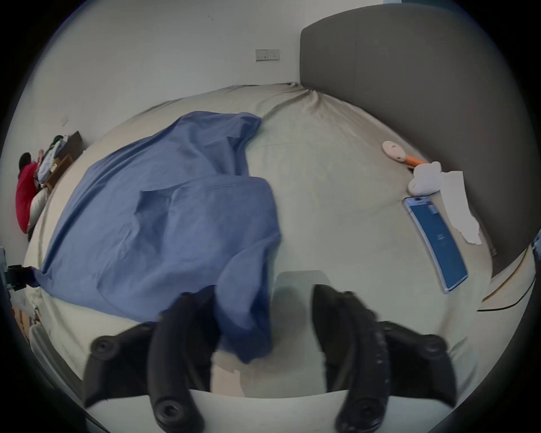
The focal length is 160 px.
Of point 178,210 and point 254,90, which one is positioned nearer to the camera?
point 178,210

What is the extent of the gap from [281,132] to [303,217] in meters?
0.222

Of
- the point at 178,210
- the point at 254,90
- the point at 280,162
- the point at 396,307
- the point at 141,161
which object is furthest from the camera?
the point at 254,90

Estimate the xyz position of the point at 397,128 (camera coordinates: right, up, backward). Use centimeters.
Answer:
(38.2, 26.8, -33.1)

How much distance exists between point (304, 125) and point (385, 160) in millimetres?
201

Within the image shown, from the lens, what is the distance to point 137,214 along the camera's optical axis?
148 millimetres

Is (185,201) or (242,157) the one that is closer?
(185,201)

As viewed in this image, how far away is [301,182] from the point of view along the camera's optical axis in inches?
8.11

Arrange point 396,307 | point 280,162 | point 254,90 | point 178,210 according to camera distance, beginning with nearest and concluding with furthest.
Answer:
point 396,307
point 178,210
point 280,162
point 254,90

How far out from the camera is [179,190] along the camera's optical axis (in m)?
0.185

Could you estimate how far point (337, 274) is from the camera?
5.23 inches

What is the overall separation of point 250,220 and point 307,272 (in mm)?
75

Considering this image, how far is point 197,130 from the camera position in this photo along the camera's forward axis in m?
0.308

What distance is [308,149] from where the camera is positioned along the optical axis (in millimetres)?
258

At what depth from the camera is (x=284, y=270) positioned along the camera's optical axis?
0.139m

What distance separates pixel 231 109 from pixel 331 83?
0.542m

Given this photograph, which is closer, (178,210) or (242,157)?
(178,210)

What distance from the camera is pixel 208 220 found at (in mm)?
160

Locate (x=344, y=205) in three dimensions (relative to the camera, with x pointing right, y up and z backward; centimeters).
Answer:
(9.0, 1.5, -18.1)

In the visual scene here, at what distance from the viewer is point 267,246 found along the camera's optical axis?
0.467ft

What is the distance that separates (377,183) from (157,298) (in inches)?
12.32

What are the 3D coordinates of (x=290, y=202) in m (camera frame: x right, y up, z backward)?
(0.023, 0.017, -0.185)

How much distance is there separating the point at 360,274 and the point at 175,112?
852 millimetres
